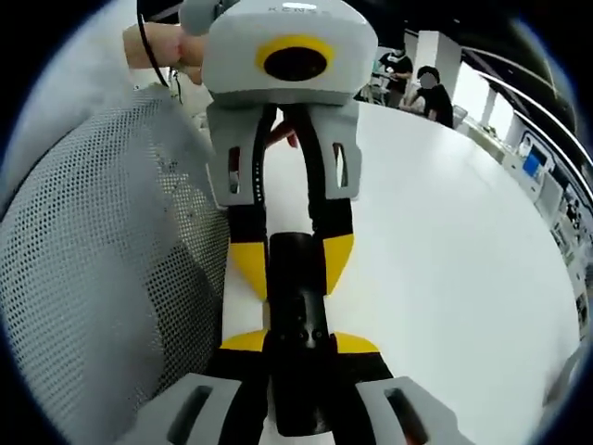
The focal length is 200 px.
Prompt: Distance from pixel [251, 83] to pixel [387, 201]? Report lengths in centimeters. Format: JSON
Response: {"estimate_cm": 20.2}

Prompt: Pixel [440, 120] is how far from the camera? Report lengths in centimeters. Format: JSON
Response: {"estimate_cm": 132.1}

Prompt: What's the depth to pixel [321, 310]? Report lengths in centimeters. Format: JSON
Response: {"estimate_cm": 11.6}

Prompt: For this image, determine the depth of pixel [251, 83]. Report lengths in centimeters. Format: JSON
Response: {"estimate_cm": 6.4}

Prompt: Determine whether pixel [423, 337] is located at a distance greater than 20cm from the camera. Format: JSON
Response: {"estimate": false}

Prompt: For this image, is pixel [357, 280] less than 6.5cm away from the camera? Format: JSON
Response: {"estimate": false}

